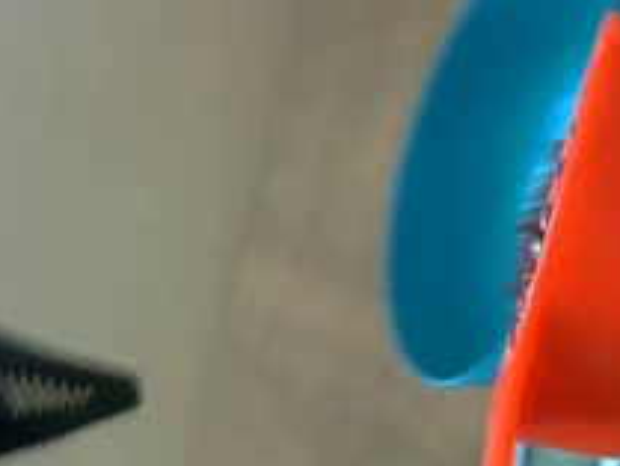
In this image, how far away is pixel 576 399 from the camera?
0.131 meters

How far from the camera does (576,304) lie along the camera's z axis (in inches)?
5.09

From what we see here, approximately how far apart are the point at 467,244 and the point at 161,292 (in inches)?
28.33

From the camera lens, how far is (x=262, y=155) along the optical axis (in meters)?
1.114

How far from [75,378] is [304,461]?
0.379 meters

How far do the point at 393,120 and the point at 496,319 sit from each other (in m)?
0.391

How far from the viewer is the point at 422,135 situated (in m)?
0.423

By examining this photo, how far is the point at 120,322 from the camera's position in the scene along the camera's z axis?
3.583ft

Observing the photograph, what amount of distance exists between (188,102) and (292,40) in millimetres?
132

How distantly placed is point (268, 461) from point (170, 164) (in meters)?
0.377

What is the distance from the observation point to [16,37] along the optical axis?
3.348 feet

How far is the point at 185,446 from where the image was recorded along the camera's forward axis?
111.8 cm

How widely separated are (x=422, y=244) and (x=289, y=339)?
472 millimetres

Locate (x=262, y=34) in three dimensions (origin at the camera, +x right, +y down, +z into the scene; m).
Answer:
(-0.043, -0.210, 1.091)

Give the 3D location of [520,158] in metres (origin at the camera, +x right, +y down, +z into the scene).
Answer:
(0.094, -0.033, 0.424)

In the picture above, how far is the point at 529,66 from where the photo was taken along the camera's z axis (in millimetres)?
408

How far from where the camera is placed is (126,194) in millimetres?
1075

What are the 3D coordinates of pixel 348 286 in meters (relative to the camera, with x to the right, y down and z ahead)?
(0.033, 0.042, 0.765)
